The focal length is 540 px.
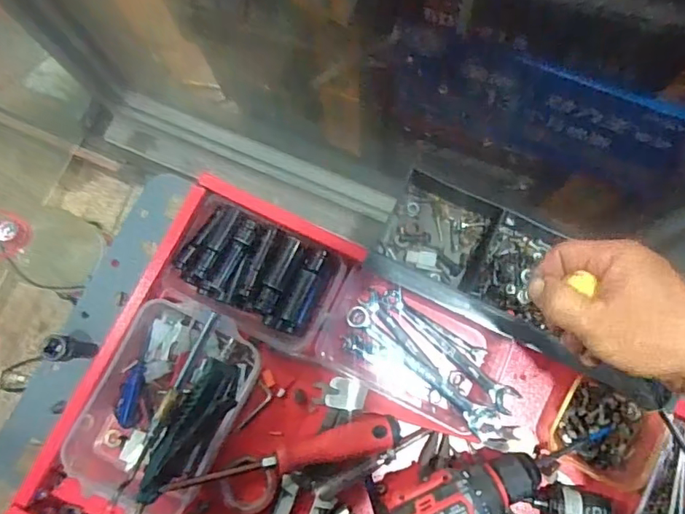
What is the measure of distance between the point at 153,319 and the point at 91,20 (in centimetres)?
65.1

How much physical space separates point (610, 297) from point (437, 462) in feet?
0.893

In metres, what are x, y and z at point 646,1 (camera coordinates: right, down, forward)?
(0.252, -0.212, 0.448)

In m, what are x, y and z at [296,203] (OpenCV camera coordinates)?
(-0.089, -0.104, 1.064)

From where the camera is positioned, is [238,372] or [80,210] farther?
[80,210]

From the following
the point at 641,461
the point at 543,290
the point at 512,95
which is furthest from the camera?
the point at 512,95

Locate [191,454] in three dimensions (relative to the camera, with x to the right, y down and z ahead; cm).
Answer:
(-13.8, 18.1, 50.0)

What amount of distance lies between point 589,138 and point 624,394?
0.308 meters

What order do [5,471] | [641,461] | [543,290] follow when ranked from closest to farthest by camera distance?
[543,290]
[641,461]
[5,471]

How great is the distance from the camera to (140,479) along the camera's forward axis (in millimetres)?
493

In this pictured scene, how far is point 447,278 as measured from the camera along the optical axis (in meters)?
0.556

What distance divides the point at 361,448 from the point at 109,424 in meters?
0.254

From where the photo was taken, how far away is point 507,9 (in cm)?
51.1

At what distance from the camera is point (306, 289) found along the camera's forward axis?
20.75 inches

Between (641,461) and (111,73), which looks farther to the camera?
(111,73)

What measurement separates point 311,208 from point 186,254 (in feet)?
1.759

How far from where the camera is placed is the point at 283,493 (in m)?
0.509

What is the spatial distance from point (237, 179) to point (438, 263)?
65.2 cm

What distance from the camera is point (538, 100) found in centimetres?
62.2

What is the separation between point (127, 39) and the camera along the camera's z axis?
1010 mm

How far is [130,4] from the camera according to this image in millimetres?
1145

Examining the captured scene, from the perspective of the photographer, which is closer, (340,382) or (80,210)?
(340,382)

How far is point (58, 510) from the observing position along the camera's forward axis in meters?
0.513
